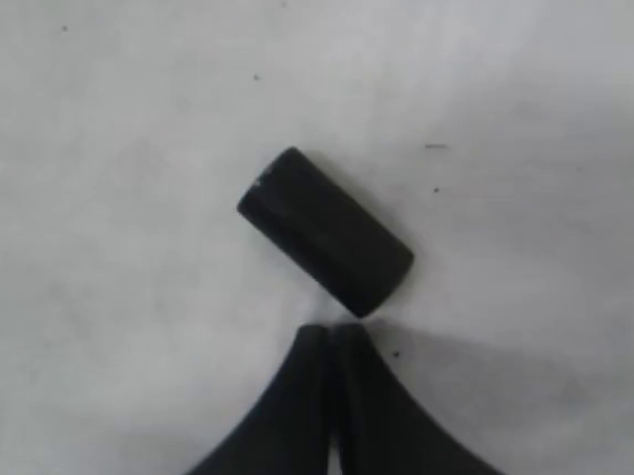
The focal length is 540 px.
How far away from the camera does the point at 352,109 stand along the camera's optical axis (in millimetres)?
122

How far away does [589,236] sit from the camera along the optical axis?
125mm

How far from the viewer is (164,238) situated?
4.98 inches

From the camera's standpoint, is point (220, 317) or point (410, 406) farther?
point (220, 317)

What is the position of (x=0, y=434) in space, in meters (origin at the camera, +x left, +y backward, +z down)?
(0.075, -0.133, 0.046)

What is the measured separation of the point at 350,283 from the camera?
0.368ft

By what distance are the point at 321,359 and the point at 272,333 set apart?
30mm

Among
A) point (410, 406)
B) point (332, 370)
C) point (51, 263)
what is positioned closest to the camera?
point (410, 406)

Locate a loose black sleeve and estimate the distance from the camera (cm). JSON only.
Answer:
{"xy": [329, 233], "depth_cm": 11.1}

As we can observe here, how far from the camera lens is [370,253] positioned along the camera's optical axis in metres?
0.112

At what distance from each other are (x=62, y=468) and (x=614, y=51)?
16.0 cm

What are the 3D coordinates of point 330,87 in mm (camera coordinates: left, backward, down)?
(-3, -121, -34)

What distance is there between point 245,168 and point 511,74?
0.063 meters

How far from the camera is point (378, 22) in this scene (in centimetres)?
11.9

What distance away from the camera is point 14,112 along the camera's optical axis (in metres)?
0.123

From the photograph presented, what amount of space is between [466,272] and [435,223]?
14 millimetres

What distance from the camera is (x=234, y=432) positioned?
0.079 m

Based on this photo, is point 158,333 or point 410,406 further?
point 158,333
